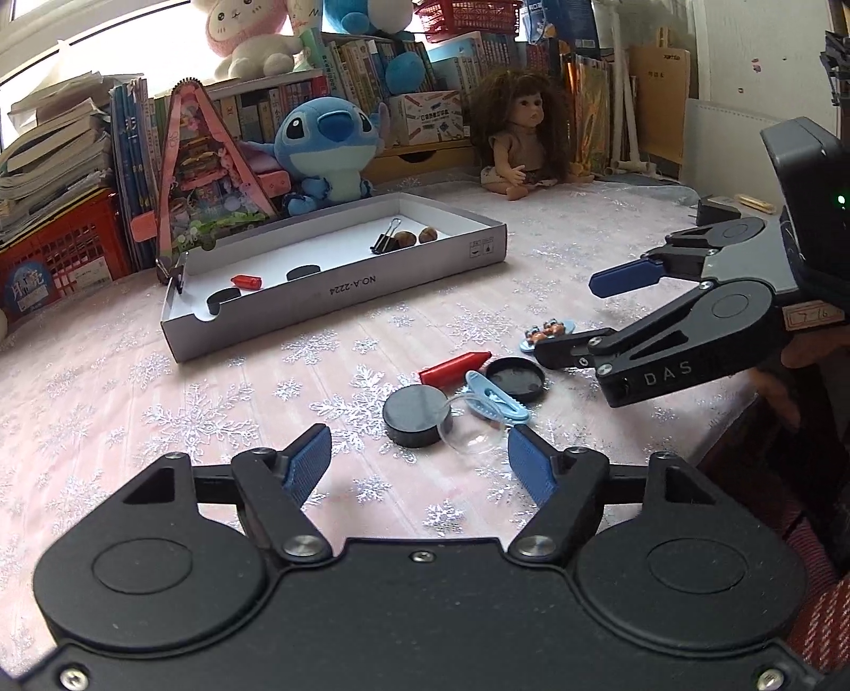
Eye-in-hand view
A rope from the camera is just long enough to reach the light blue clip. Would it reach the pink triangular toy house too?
no
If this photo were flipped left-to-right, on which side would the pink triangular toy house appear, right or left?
right
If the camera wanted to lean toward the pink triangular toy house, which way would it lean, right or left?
left
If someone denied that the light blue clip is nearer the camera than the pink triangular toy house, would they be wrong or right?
wrong
